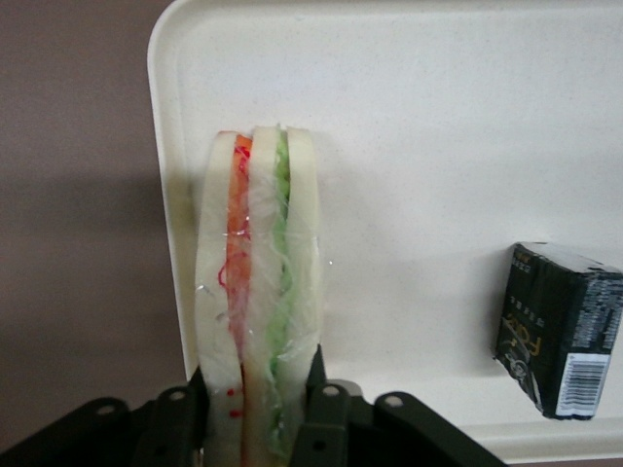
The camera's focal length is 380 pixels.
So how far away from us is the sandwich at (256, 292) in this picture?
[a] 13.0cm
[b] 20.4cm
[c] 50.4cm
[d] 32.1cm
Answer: a
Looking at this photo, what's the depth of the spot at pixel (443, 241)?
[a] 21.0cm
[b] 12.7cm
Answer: a
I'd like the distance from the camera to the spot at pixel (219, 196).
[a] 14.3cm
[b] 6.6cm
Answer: a
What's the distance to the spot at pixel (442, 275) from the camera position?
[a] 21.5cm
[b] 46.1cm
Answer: a
